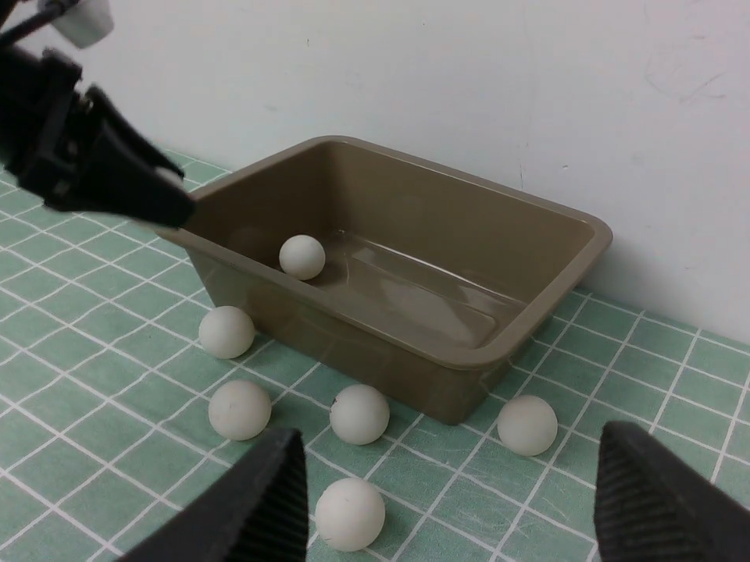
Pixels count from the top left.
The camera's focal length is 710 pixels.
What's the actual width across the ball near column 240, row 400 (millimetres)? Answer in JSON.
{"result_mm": 41}
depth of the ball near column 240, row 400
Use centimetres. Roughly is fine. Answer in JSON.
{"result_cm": 48}
